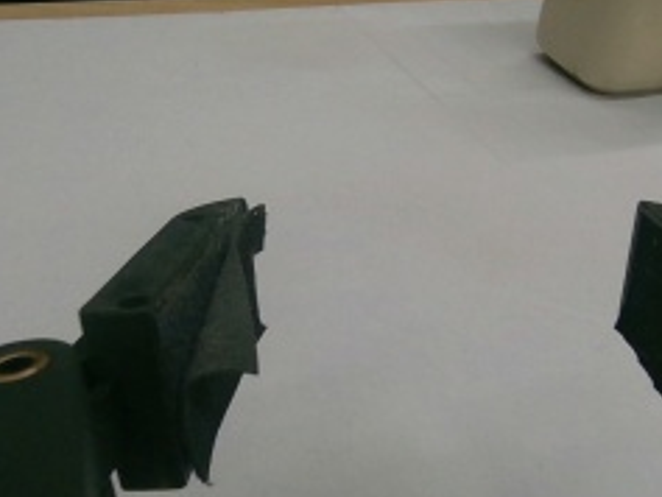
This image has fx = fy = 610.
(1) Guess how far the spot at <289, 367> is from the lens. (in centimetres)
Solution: 17.6
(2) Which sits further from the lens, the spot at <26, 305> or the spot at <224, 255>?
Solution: spot at <26, 305>
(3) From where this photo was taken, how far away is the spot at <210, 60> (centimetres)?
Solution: 35.2
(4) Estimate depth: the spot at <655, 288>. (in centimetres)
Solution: 9.4
